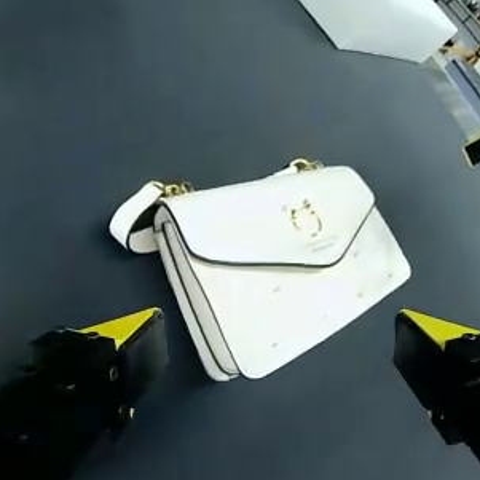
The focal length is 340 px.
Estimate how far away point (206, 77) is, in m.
0.372
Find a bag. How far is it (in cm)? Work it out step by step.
Location: (275, 263)
Edge pixels: (224, 186), (327, 338)
Size in pixels = sqrt((327 - 224)**2 + (338 - 186)**2) = 184 px
True size ~ 13.6 cm
Distance from the camera = focal length * true size / size in pixels = 340 * 13.6 / 184 = 25.1 cm
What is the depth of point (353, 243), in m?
0.286
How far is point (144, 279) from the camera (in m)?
0.240
